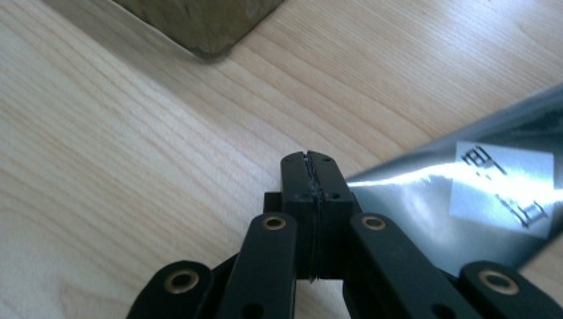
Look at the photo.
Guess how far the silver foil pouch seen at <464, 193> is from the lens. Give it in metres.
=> Close to 0.114 metres.
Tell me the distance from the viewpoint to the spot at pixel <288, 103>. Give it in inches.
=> 5.1 inches, roughly.
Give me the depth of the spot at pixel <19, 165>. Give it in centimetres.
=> 11.0 centimetres.
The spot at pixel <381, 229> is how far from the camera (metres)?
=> It's 0.068 metres away.
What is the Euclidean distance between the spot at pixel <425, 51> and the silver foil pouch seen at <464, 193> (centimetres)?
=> Around 7.7 centimetres.
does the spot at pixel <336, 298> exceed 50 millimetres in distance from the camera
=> yes
